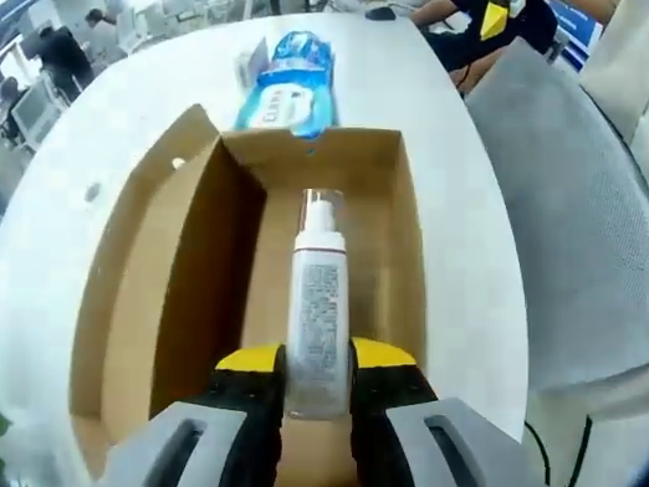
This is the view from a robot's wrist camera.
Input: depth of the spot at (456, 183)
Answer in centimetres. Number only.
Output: 28
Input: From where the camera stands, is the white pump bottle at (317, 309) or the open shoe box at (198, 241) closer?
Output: white pump bottle
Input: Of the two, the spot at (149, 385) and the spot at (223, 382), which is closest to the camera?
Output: spot at (223, 382)
